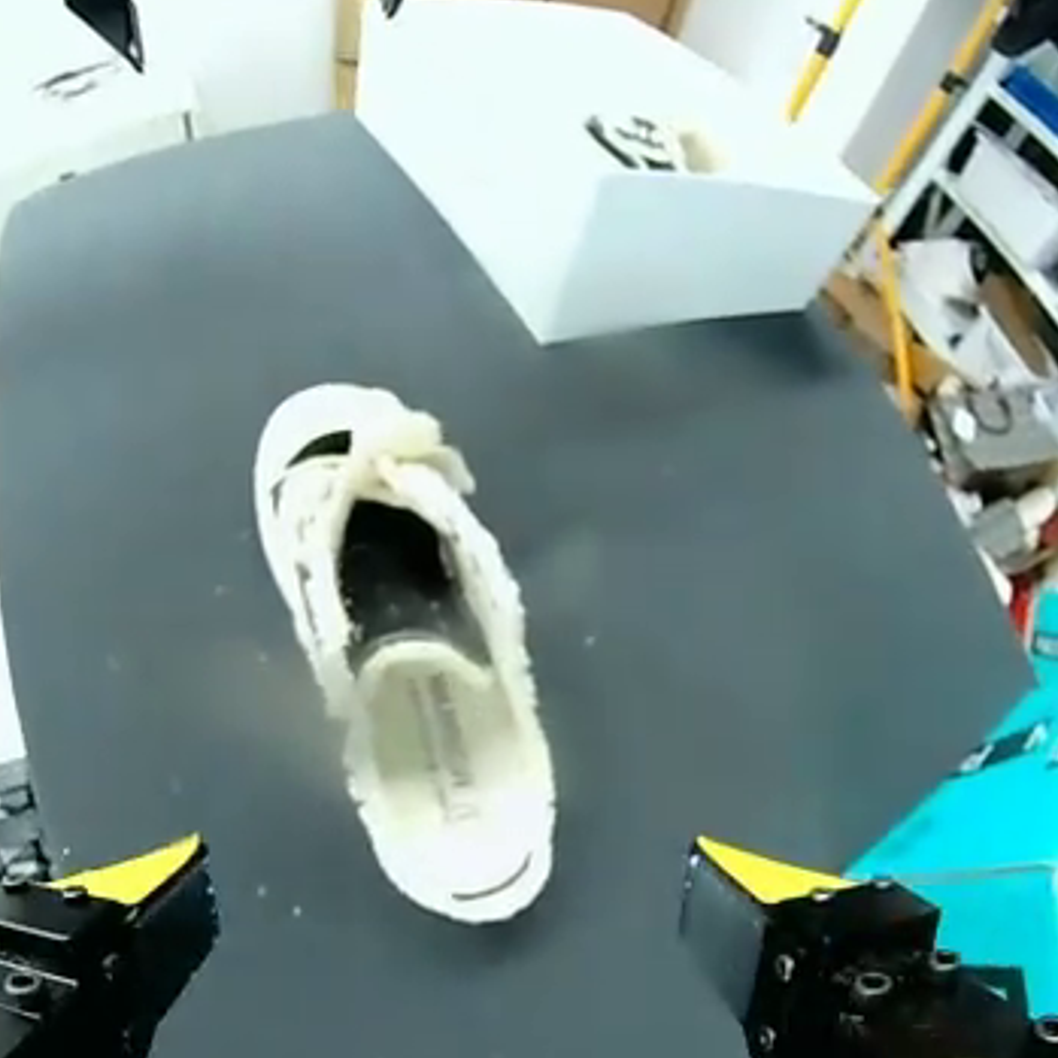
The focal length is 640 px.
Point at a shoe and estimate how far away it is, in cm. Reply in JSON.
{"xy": [401, 592], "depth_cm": 24.9}
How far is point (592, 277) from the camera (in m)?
0.346
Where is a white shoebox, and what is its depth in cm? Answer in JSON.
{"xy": [704, 250], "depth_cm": 34.8}
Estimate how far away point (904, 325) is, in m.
1.670
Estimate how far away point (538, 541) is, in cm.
34.4
